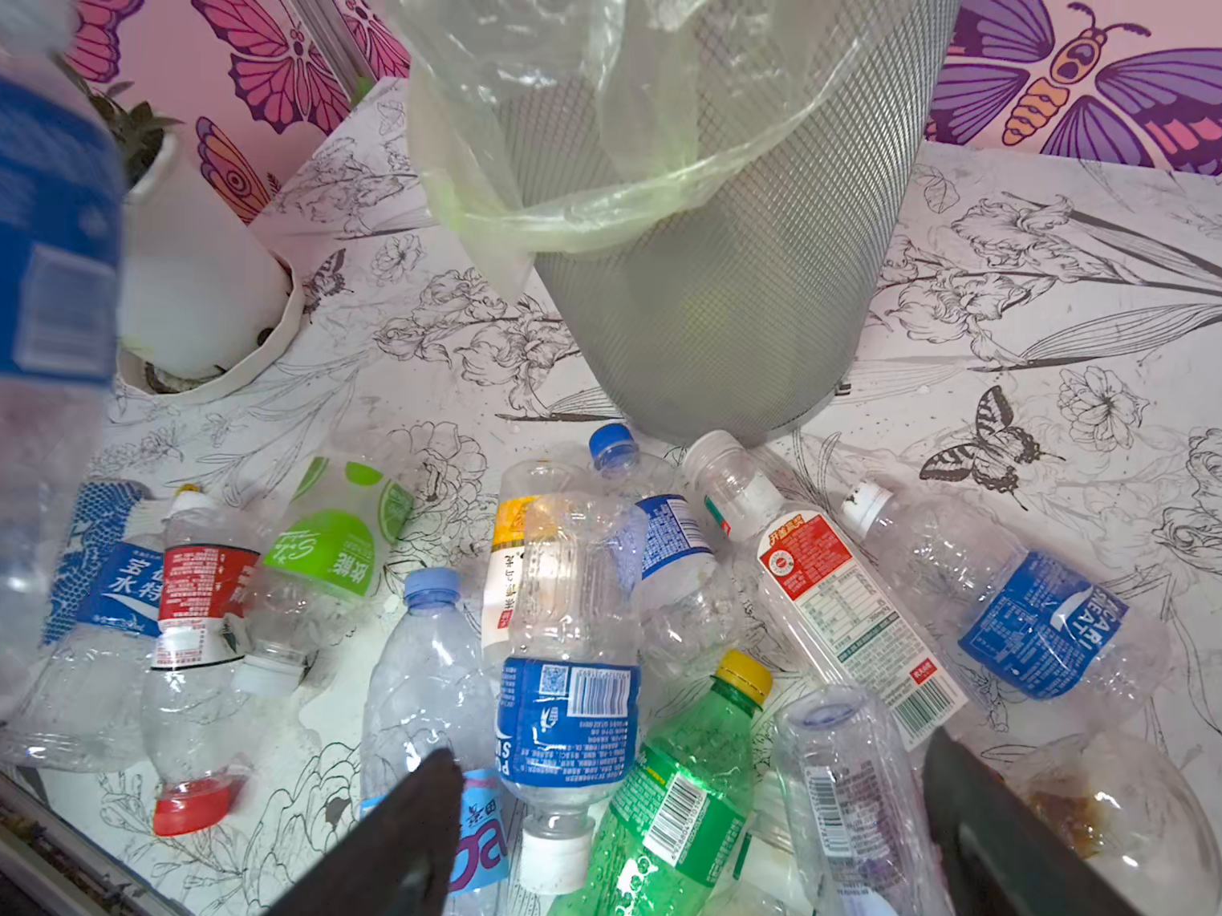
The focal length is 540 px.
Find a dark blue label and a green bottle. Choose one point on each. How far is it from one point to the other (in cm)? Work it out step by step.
Dark blue label: at (1051, 619), depth ≈ 26.3 cm
Green bottle: at (671, 827), depth ≈ 24.6 cm
Offset across the image ≈ 20.2 cm
Depth offset = 26.3 − 24.6 = 1.7 cm
Straight-line distance = √(offset across the image² + depth offset²) = √(20.2² + 1.7²) = 20.3 cm
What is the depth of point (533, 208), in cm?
21.0
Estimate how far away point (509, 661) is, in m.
0.246
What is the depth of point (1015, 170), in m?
0.479
